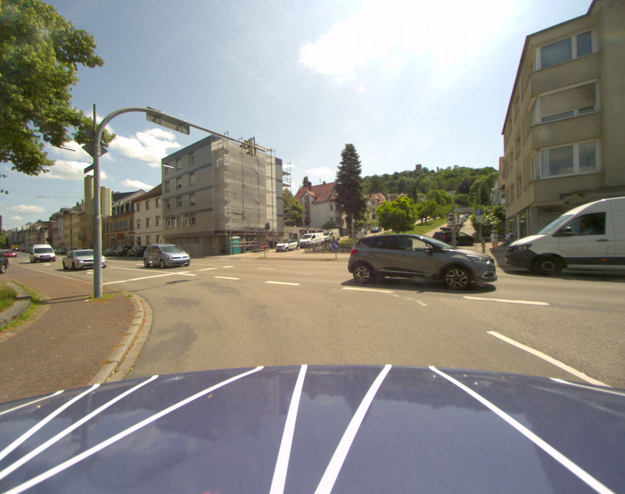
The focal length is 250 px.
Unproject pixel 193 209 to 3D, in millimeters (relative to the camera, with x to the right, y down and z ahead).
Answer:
(-15839, -5031, 32331)

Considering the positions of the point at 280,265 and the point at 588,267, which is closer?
the point at 588,267

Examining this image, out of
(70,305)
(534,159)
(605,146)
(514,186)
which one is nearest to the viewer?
(70,305)

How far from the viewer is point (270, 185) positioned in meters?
34.1

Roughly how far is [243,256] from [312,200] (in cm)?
3603

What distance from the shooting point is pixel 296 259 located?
19.4 metres

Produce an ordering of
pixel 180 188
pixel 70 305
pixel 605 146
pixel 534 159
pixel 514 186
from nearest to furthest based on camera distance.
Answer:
pixel 70 305 < pixel 605 146 < pixel 534 159 < pixel 514 186 < pixel 180 188

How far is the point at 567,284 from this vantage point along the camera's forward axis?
7643 millimetres

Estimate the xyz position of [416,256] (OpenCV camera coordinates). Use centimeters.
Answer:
(292, 27, 716)

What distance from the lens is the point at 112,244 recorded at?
5293 centimetres

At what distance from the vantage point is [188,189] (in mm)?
32880

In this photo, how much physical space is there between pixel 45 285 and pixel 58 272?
893 cm

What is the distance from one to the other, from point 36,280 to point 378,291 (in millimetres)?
16928

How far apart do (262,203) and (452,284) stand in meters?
31.4

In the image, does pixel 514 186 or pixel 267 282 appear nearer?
pixel 267 282

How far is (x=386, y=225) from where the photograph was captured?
1473 inches

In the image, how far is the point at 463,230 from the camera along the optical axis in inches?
1850

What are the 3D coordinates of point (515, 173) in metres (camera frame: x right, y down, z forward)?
(16.52, -6.02, 20.78)

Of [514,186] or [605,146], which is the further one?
[514,186]

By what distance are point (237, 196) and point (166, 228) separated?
15269 mm

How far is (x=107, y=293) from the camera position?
8360 mm

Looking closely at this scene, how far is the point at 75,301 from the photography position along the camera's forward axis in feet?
23.0

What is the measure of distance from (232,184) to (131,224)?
3051 centimetres
